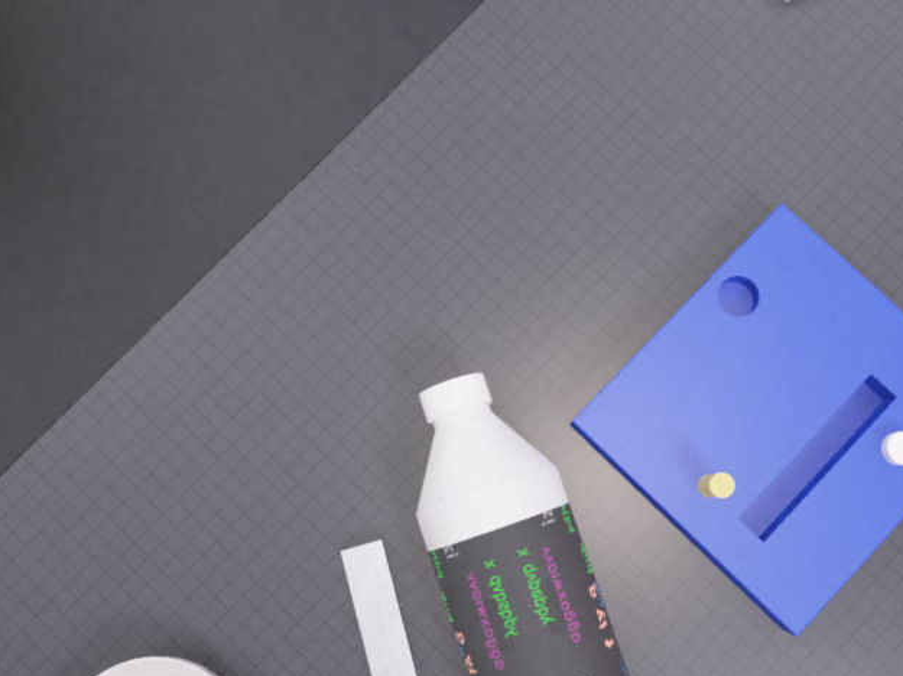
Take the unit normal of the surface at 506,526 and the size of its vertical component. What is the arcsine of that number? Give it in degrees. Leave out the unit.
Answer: 83
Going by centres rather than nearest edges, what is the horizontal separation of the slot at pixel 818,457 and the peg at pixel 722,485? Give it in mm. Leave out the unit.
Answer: 51
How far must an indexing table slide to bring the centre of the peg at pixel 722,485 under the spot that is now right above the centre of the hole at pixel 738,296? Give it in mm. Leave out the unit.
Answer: 88
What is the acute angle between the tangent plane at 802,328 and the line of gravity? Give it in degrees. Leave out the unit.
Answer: 90
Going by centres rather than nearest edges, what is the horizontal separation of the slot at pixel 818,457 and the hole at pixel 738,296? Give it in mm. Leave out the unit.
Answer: 81
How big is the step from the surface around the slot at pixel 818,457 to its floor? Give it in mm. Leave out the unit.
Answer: 17
